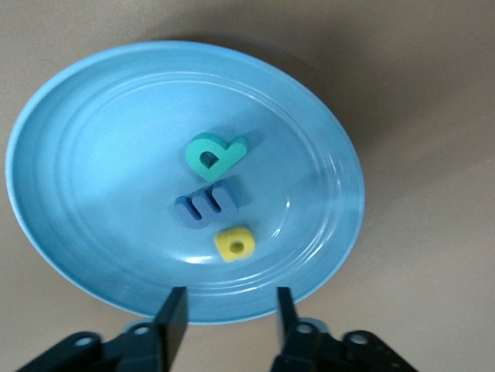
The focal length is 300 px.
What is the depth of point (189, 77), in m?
0.142
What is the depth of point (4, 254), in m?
0.218
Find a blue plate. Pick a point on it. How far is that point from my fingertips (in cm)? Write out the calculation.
Where the fingertips would meet: pixel (231, 302), depth ~ 16.4 cm
Blue plate: pixel (85, 148), depth ~ 16.3 cm
Ahead = object depth - fingertip depth = 16.3 - 16.4 = -0.1 cm
Right of the fingertips ~ -8.0 cm
Down from the fingertips ~ -8.5 cm
Distance = sqrt(ahead**2 + right**2 + down**2) = sqrt((-0.1)**2 + (-8.0)**2 + (-8.5)**2) = 11.7 cm
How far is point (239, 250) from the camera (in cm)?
20.4
